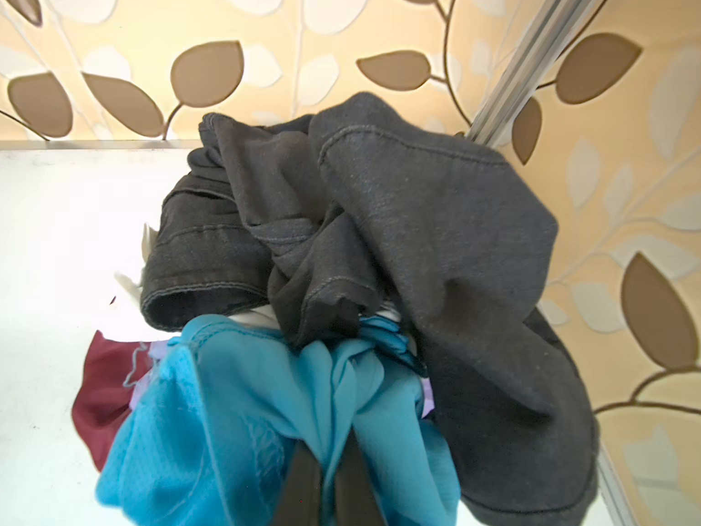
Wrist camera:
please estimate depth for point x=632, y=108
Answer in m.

0.343 m

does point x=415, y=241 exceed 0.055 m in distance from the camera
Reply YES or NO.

YES

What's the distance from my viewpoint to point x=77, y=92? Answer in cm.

36.3 cm

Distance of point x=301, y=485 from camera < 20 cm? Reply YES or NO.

YES

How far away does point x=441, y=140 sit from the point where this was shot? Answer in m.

0.101 m

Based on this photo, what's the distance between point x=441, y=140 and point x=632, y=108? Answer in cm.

37.6 cm

